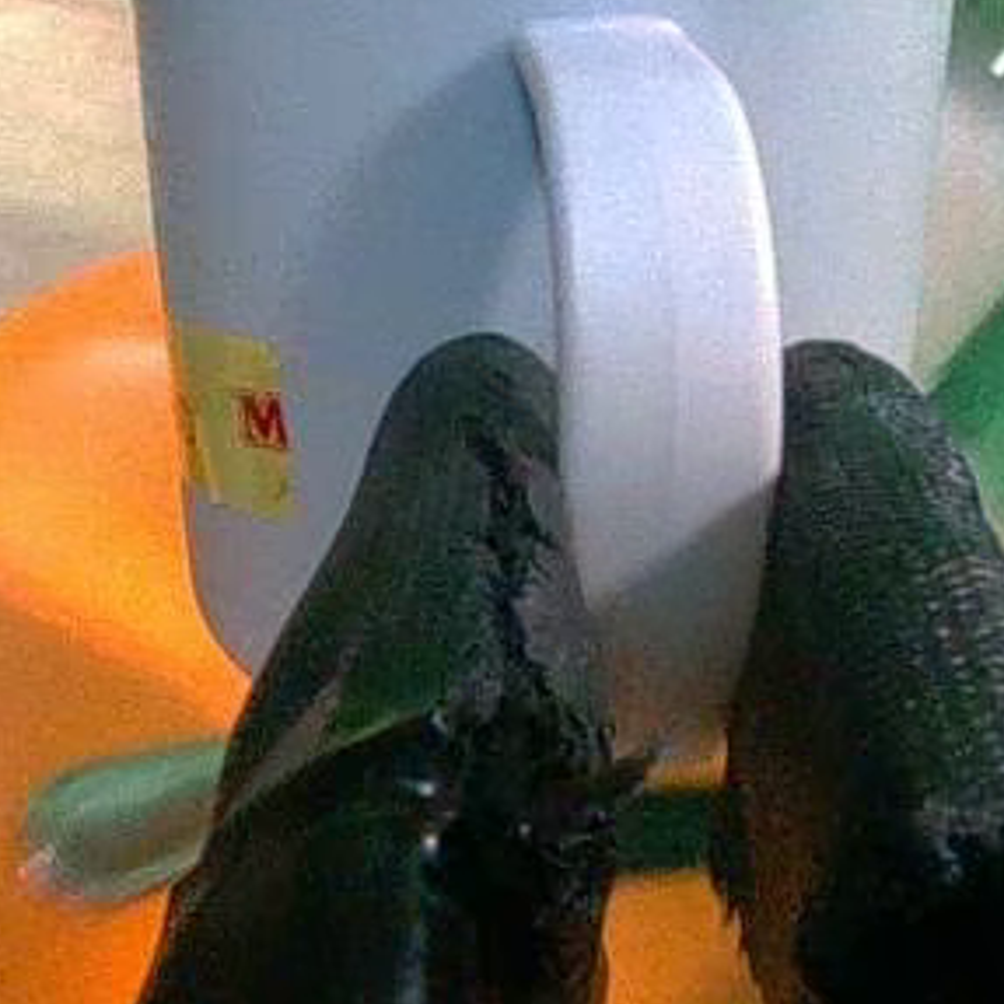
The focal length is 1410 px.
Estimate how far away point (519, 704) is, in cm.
6.2
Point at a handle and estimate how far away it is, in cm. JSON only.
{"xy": [666, 299], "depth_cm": 7.7}
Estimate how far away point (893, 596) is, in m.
0.07
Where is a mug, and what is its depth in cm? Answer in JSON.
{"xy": [589, 99], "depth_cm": 8.8}
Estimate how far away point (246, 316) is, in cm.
12.6
